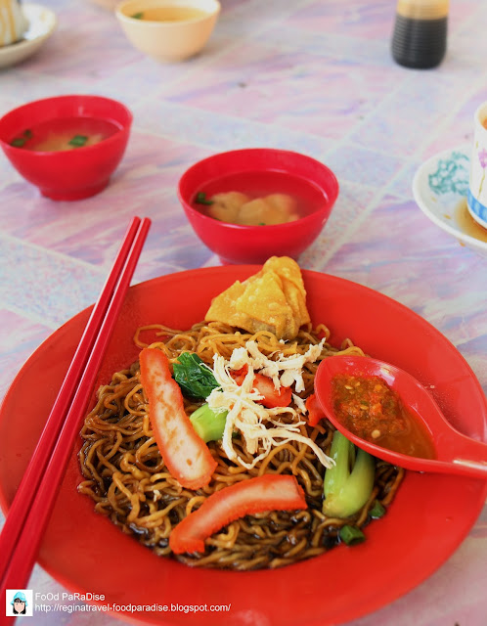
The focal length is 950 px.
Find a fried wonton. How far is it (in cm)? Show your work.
Position in the image: (265, 300)
Edge pixels: (204, 318), (304, 290)
Size in pixels = sqrt((304 - 204)**2 + (318 - 290)**2) = 104 px
Real size ~ 5.7 cm
Distance = focal length * real size / size in pixels = 950 * 5.7 / 104 = 52.1 cm
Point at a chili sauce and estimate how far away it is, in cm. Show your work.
Position in the image: (378, 415)
Edge pixels: (332, 380), (434, 457)
Size in pixels = sqrt((434 - 332)**2 + (457 - 380)**2) = 128 px
Real size ~ 6.4 cm
Distance = focal length * real size / size in pixels = 950 * 6.4 / 128 = 47.5 cm
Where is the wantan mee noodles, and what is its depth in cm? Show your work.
Position in the image: (161, 495)
Edge pixels: (85, 427), (387, 504)
Size in pixels = sqrt((387 - 85)**2 + (504 - 427)**2) = 312 px
Real size ~ 15.1 cm
Distance = focal length * real size / size in pixels = 950 * 15.1 / 312 = 46.0 cm
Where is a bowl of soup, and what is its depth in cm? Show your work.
Position in the image: (258, 202)
Edge pixels: (182, 204), (336, 197)
Size in pixels = sqrt((336 - 182)**2 + (204 - 197)**2) = 154 px
Real size ~ 9.9 cm
Distance = focal length * real size / size in pixels = 950 * 9.9 / 154 = 61.1 cm
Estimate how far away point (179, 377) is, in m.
0.486
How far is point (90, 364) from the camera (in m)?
0.484
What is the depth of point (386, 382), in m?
0.484
